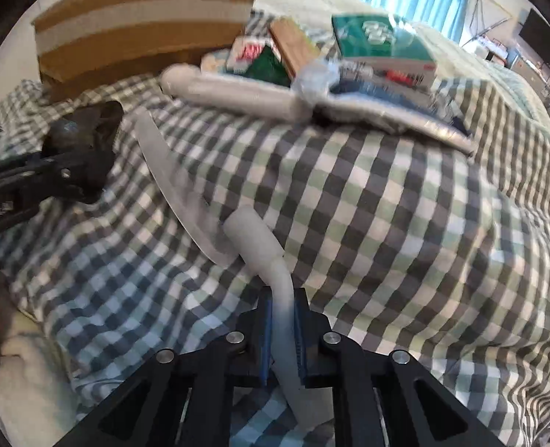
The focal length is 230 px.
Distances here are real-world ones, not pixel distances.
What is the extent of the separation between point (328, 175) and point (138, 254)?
0.450ft

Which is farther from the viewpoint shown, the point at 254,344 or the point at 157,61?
the point at 157,61

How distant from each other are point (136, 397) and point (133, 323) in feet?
0.286

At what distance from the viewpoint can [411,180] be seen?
0.096 metres

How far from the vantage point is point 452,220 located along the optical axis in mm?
84

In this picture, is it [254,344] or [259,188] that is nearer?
[254,344]

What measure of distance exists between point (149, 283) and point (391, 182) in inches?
6.14

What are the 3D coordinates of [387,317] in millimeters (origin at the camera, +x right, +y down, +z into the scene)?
(55, 46, 95)

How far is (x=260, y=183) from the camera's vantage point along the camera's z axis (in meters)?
0.124

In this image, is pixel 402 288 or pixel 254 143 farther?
pixel 254 143

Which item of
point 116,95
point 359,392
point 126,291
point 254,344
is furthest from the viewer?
point 116,95

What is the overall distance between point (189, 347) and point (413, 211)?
13.3 cm

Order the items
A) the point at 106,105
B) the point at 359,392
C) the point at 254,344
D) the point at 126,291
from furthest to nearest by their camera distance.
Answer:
1. the point at 126,291
2. the point at 106,105
3. the point at 254,344
4. the point at 359,392

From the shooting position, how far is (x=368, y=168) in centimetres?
10.3

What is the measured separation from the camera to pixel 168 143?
0.521 feet

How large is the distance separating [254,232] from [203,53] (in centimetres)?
27.4

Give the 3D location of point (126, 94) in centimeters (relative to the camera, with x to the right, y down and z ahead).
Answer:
(-17.9, -15.7, 19.7)

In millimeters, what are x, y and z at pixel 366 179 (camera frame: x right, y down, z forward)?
(44, -22, 101)

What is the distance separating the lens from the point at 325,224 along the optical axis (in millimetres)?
107

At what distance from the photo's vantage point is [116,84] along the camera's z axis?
18.8 cm

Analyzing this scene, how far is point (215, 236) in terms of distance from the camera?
13.7 cm

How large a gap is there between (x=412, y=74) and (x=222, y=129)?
0.144 m

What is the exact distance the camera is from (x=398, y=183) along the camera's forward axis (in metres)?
0.097
